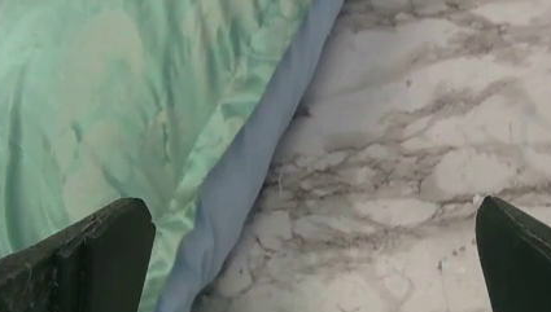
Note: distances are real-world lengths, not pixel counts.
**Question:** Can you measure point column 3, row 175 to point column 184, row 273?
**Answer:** 152 millimeters

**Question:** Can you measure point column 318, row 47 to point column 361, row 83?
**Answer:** 78 millimeters

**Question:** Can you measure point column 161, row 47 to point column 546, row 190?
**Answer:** 329 millimeters

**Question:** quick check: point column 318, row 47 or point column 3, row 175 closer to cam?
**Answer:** point column 3, row 175

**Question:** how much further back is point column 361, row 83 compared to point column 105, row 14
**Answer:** 122 millimeters

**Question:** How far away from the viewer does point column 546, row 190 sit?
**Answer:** 445 millimeters

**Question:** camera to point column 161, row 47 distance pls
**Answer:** 432 millimeters

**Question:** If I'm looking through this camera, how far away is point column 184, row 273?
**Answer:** 446 millimeters

